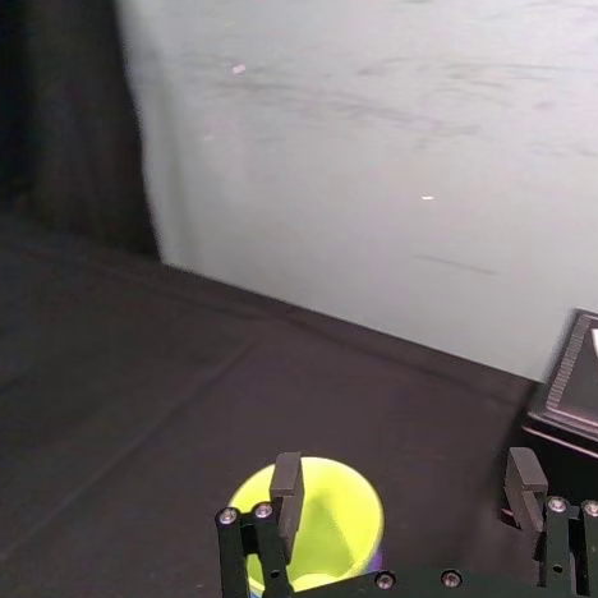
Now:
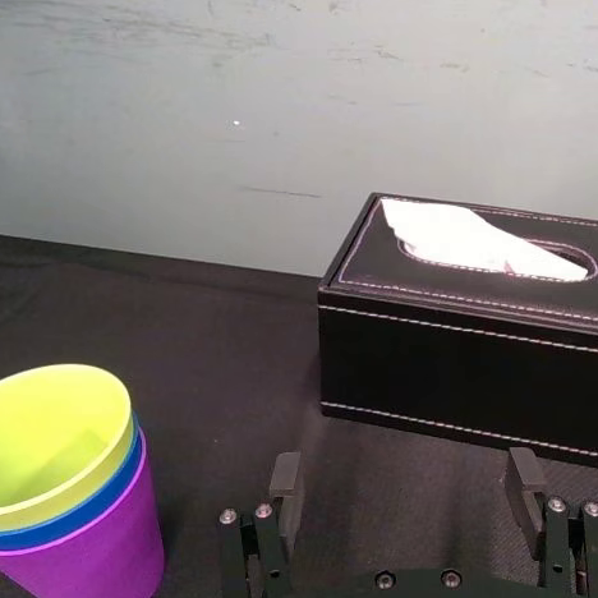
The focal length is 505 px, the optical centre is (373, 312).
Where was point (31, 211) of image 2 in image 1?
[235, 249]
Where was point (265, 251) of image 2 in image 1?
[431, 315]
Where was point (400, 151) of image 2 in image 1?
[587, 243]
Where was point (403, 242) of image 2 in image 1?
out of view
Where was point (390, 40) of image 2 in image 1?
[595, 139]
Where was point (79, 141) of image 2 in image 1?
[287, 197]
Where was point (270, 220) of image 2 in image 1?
[442, 288]
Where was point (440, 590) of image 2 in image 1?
on the gripper
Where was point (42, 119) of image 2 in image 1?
[262, 177]
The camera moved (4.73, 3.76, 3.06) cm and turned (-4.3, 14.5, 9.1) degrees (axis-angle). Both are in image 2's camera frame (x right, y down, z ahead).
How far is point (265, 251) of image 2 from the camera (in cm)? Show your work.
In image 1: (431, 315)
Lens distortion: small
With the camera's turn undone = (431, 315) rotated by (4.3, -14.5, -9.1) degrees = (300, 278)
Parallax in x = 300 - 265 = 35 px
Pixels from centre = 300 - 373 = -73 px
Depth = (focal length * move right - pixels from centre * move ahead) / parallax = (505 * 4.73 - (-73) * 3.06) / 35 = (2388.65 - (-223.38)) / 35 = 2612.03 / 35 = 74.6 cm
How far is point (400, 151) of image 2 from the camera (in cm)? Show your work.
In image 1: (587, 243)
Lens distortion: small
With the camera's turn undone = (587, 243) rotated by (4.3, -14.5, -9.1) degrees = (435, 188)
Parallax in y = 188 - 151 = 37 px
Pixels from centre = 188 - 312 = -124 px
Depth = (focal length * move down - pixels from centre * move ahead) / parallax = (505 * 3.76 - (-124) * 3.06) / 37 = (1898.8 - (-379.44)) / 37 = 2278.24 / 37 = 61.6 cm
